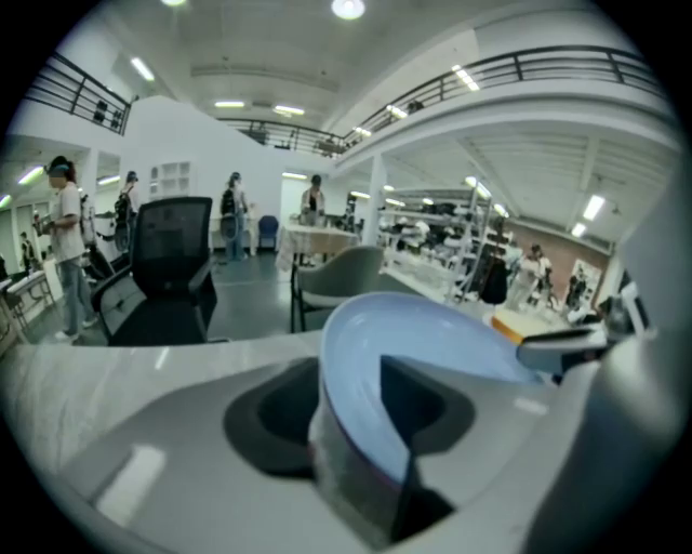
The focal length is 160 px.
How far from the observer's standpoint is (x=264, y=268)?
8.363 feet

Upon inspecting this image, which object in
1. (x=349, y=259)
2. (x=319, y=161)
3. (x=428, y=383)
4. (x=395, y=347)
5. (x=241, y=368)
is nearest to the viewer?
(x=428, y=383)

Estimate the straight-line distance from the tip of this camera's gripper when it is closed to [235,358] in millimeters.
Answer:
143

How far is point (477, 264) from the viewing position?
2.048m

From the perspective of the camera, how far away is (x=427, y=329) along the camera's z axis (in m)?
0.183

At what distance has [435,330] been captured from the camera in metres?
0.184

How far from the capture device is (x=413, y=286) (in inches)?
111.14

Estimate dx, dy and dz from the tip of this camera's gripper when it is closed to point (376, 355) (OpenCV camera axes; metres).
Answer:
(0.025, 0.034, 0.062)

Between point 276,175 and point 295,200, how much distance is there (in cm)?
209.8

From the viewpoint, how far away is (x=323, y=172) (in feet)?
14.972

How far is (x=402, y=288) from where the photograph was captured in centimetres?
262.8

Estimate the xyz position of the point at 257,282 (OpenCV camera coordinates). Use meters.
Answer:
(-1.229, 0.066, 2.065)

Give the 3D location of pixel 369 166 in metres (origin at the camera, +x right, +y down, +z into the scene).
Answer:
(0.548, -2.857, 3.652)

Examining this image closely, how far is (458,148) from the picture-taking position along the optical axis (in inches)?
73.89

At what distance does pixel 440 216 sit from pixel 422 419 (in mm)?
2416

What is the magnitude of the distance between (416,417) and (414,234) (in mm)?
2864

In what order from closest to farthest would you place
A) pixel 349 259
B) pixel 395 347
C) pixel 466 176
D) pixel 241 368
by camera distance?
pixel 241 368
pixel 395 347
pixel 349 259
pixel 466 176

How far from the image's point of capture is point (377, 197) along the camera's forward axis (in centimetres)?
306.5

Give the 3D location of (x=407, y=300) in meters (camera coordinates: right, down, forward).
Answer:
(0.071, 0.026, 0.187)

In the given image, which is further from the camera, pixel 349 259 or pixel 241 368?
pixel 349 259

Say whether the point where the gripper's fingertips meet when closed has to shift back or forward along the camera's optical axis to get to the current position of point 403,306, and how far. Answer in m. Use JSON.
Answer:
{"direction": "forward", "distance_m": 0.074}

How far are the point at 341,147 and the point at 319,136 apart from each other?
0.796 meters

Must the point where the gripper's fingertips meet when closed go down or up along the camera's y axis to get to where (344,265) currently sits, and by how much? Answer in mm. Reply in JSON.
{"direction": "up", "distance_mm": 106}

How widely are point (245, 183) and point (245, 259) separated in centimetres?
158.6

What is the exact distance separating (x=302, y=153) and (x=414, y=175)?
10.704 feet

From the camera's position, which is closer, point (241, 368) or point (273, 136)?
point (241, 368)

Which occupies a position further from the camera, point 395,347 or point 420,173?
point 420,173
